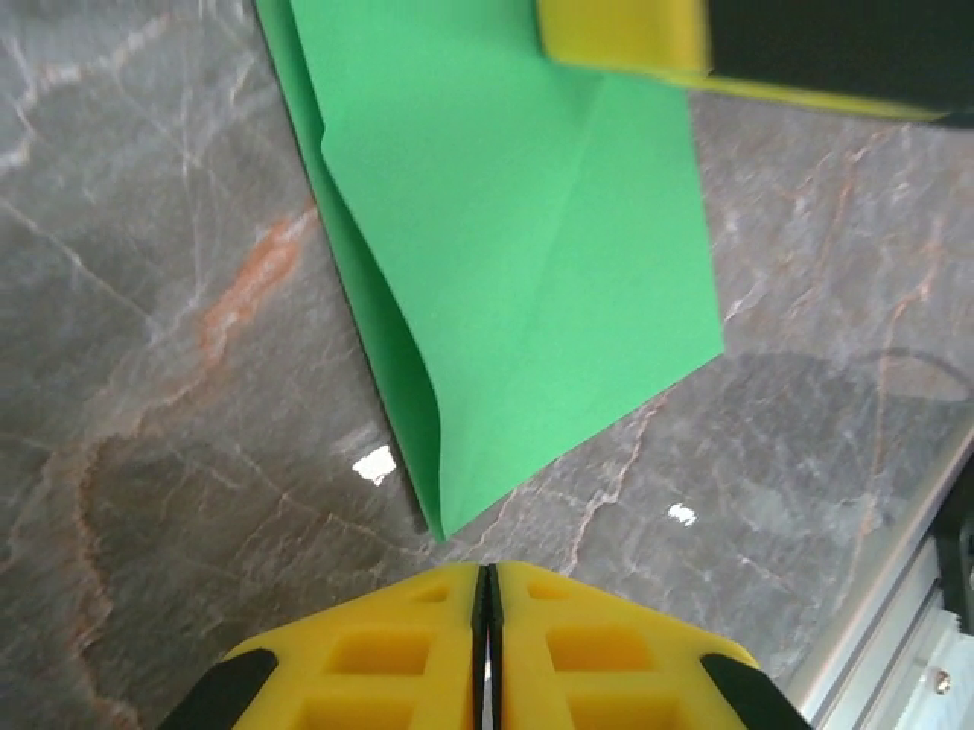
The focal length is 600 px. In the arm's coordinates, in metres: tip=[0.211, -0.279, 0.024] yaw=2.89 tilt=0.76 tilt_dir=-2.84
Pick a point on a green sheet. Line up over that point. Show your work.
Green sheet: pixel (509, 196)
Spot straight below the gripper: (435, 559)
Gap right in the picture ≈ 0.016 m
Gap up in the picture ≈ 0.064 m
Picture right, in the arm's axes = (cos(yaw), sin(yaw)) = (cos(2.89), sin(2.89)) = (-0.969, 0.249)
Picture up, in the arm's axes = (-sin(yaw), cos(yaw)) = (-0.249, -0.969)
Move = gap right · picture right + gap up · picture up = 0.016 · (-0.969, 0.249) + 0.064 · (-0.249, -0.969) = (-0.031, -0.058) m
Goal = tip + move = (0.211, -0.279) + (-0.031, -0.058) = (0.180, -0.337) m
Length of the move = √((-0.031)² + (-0.058)²) = 0.066 m
Already lined up (within 0.02 m)? 0.066 ≥ 0.02, so no
